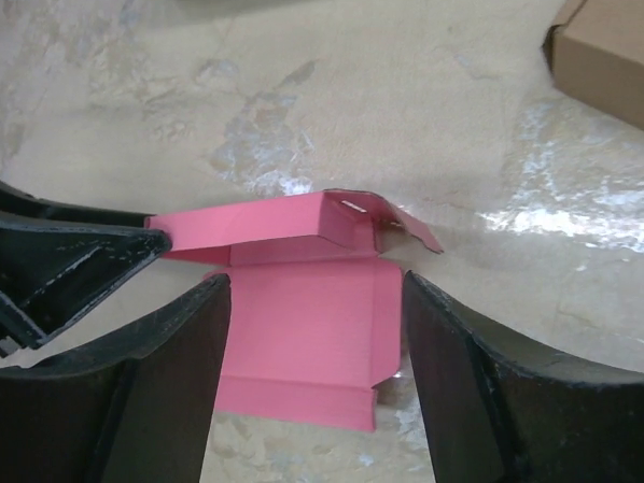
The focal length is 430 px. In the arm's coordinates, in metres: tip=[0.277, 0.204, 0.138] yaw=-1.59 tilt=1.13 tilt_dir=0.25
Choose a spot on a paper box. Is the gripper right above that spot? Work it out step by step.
Paper box: at (316, 327)
Where the gripper would land: (417, 293)
Gap right in the picture ≈ -0.066 m
Gap up in the picture ≈ -0.021 m
Picture right, in the arm's axes = (cos(yaw), sin(yaw)) = (cos(-1.59), sin(-1.59)) = (-0.019, -1.000)
Picture up, in the arm's axes = (-sin(yaw), cos(yaw)) = (1.000, -0.019)
Move = gap right * picture right + gap up * picture up = -0.066 * (-0.019, -1.000) + (-0.021) * (1.000, -0.019) = (-0.020, 0.066) m
Target = tip + move = (0.277, 0.204) + (-0.020, 0.066) = (0.257, 0.270) m
Distance to move = sqrt((-0.020)^2 + 0.066^2) = 0.069 m
Lined up (within 0.02 m)? 0.069 >= 0.02, so no
